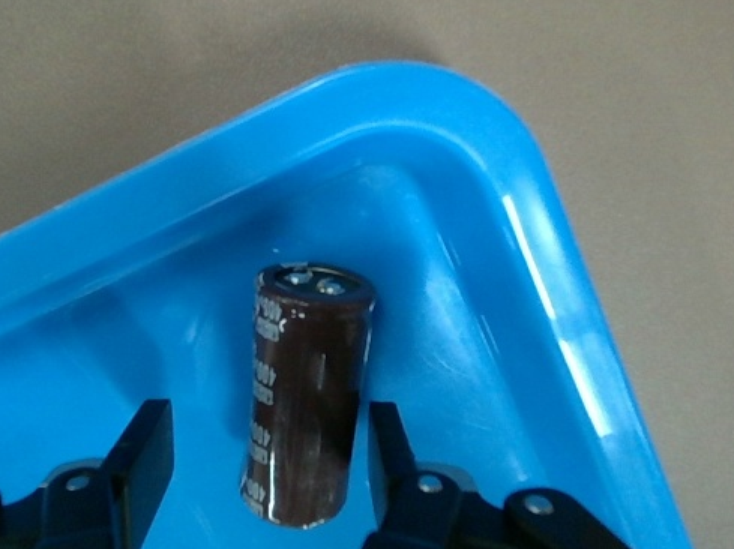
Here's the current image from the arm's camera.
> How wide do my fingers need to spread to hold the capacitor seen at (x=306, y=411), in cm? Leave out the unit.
2.7
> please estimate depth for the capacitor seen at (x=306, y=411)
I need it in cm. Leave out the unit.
13.4
